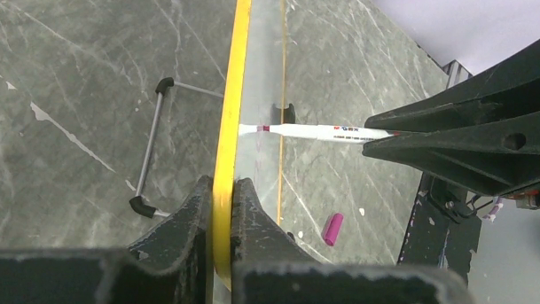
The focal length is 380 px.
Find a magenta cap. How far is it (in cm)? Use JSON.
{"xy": [334, 222], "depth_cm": 45.9}
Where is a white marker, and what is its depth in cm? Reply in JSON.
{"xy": [326, 133], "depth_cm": 23.2}
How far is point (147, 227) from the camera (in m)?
0.355
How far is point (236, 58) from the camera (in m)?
0.151
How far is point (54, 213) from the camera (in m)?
0.324
